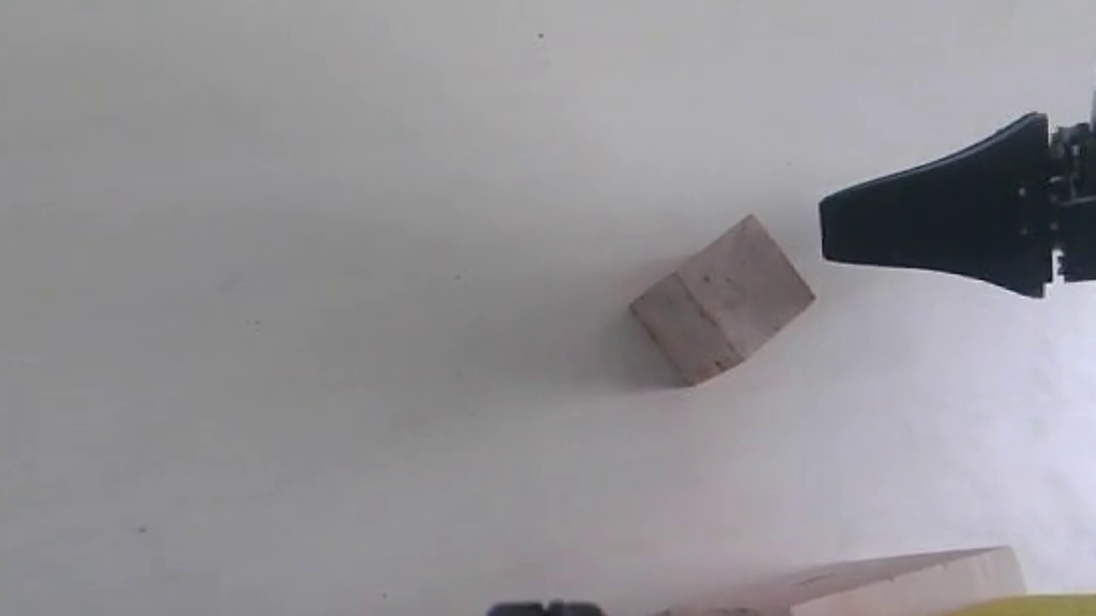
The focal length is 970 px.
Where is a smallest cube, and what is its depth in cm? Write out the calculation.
Location: (739, 291)
Opposite edges: (661, 351), (785, 258)
Apparent size = √((785 - 661)² + (351 - 258)²) = 155 px
Actual size ≈ 5.4 cm
Distance from the camera = focal length × actual size / apparent size = 970 × 5.4 / 155 = 33.8 cm
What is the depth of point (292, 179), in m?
0.333
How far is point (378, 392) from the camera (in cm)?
32.7
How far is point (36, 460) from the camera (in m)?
0.291
